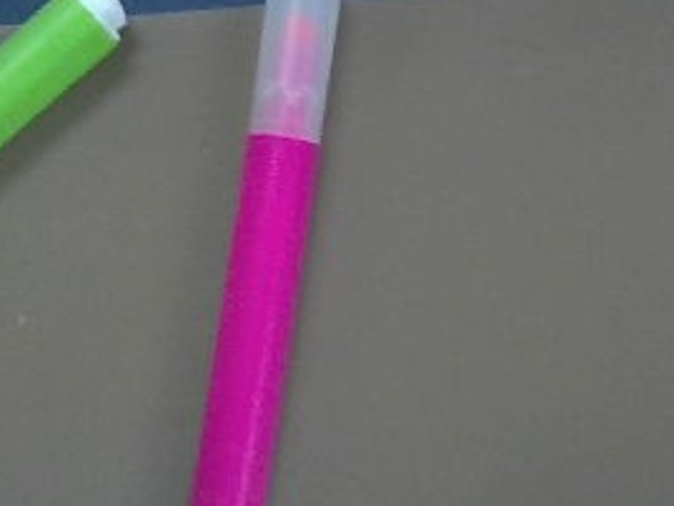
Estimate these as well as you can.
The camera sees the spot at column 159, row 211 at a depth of 252 millimetres.
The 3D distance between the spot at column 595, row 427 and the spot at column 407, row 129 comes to 77 millimetres.
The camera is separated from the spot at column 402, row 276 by 256 millimetres.
